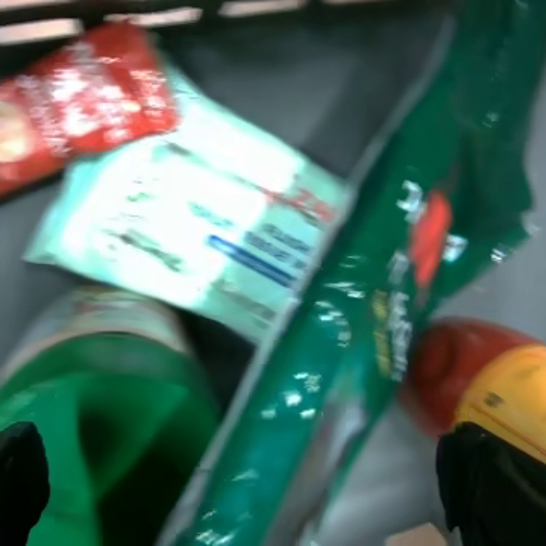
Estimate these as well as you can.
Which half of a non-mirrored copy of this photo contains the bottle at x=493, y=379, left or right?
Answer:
Right.
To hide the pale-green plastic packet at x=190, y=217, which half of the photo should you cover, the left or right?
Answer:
Left.
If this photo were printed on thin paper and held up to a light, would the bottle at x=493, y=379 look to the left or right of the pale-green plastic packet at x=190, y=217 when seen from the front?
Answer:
Right.
